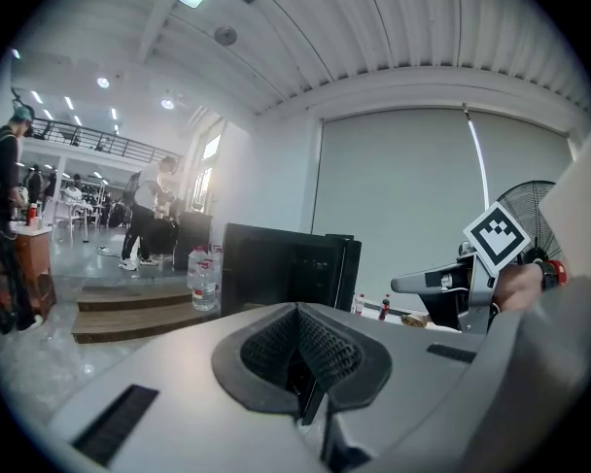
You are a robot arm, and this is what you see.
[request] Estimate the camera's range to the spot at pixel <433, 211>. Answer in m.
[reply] 1.11 meters, roughly.
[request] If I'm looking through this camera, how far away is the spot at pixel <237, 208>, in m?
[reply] I'd say 2.41 meters.
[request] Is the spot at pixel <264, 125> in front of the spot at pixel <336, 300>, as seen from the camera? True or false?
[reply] false
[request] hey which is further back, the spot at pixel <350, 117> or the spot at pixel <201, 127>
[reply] I'd go with the spot at pixel <201, 127>.
